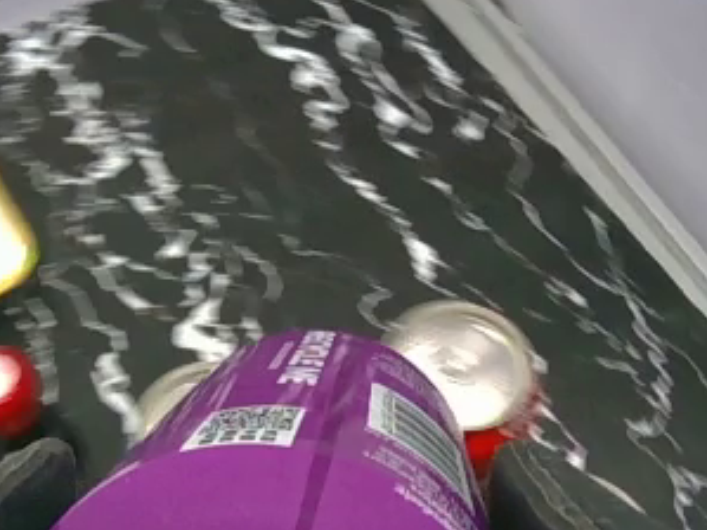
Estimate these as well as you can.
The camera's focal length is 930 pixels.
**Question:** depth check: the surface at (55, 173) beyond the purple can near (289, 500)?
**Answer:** Yes.

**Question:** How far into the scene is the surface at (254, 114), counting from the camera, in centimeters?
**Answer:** 57.9 cm.

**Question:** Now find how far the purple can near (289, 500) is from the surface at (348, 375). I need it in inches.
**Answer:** 1.8 in.

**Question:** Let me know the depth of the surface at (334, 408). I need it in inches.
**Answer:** 5.1 in.

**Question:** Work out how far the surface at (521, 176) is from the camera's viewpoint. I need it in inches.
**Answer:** 21.4 in.

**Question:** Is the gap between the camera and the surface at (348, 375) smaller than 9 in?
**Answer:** Yes.

